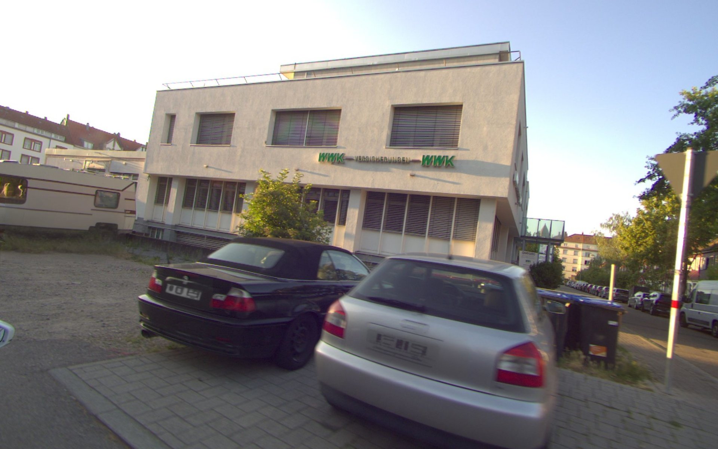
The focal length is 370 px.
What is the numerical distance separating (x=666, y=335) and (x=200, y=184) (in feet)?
73.8

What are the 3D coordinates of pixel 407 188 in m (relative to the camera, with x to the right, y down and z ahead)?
(1.87, -1.76, 14.58)

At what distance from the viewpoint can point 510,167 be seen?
1305 centimetres

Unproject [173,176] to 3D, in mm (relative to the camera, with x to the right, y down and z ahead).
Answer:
(-10379, -3126, 20447)

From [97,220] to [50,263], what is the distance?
13.4 feet

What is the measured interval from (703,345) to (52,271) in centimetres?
1871

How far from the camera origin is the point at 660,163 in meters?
5.32

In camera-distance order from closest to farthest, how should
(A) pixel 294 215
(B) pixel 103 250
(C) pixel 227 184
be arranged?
(A) pixel 294 215, (B) pixel 103 250, (C) pixel 227 184

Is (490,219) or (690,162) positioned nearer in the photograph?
(690,162)

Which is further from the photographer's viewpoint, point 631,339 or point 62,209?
point 62,209

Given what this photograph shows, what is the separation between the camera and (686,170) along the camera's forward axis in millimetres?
5119

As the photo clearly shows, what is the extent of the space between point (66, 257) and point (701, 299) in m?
25.6

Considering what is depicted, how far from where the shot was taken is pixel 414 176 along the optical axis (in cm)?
1443

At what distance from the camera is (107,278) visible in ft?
27.8

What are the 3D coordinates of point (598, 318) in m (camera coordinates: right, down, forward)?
(3.79, 1.29, 5.88)

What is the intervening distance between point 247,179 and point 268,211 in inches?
397

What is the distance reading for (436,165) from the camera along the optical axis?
14.1 metres

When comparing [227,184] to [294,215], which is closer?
[294,215]

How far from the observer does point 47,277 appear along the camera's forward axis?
767 centimetres

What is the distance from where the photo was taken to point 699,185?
5016mm

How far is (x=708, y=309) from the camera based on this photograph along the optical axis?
652 inches

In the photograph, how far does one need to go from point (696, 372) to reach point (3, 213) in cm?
1892

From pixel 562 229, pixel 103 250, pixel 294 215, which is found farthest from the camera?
pixel 562 229
